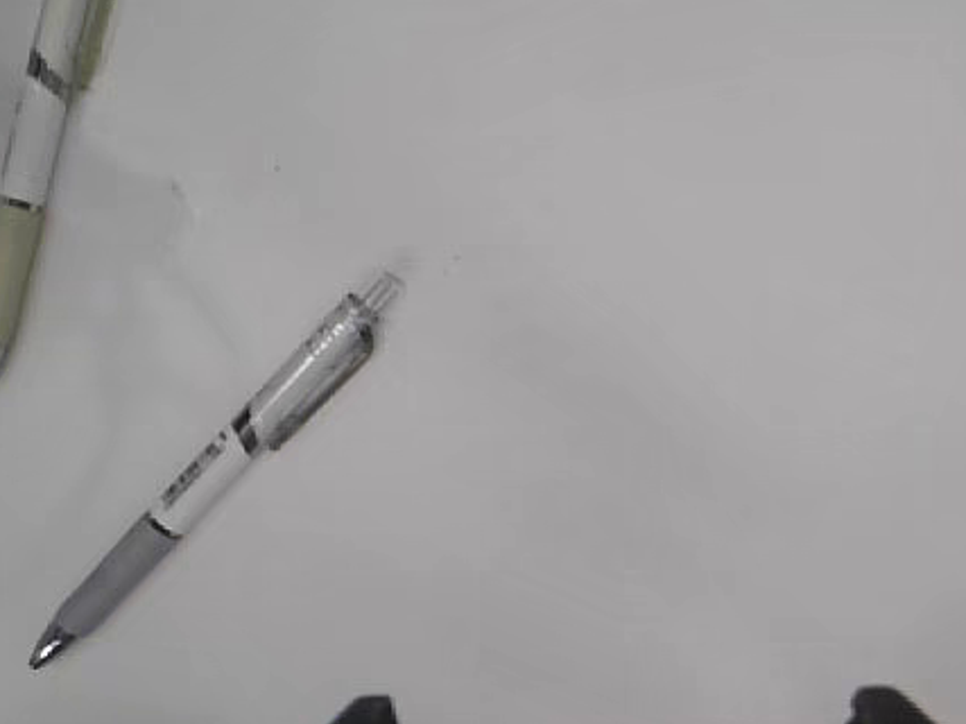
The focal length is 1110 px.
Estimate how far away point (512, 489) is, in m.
0.327
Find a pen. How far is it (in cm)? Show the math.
Location: (335, 351)
Endpoints: (30, 663), (398, 283)
Apparent size = √((398 - 30)² + (663 - 283)²) = 529 px
Real size ≈ 15.0 cm
Depth = focal length × real size / apparent size = 1110 × 15.0 / 529 = 31.5 cm
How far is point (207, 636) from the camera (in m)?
0.326
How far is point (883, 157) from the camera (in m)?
0.323
